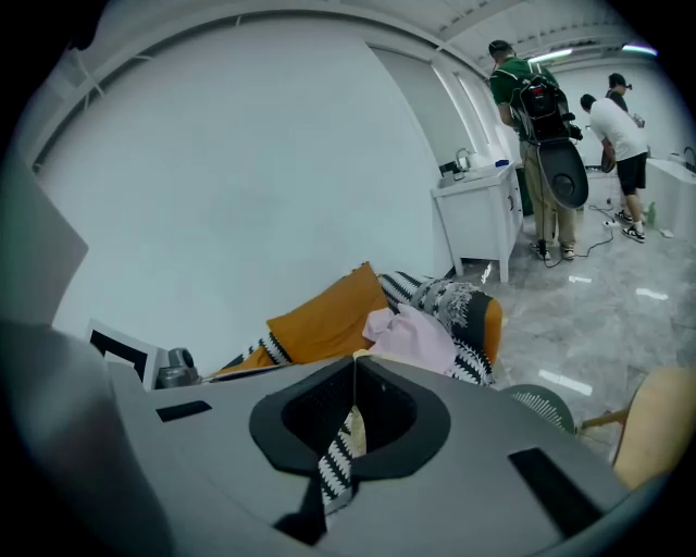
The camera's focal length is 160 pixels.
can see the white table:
Yes.
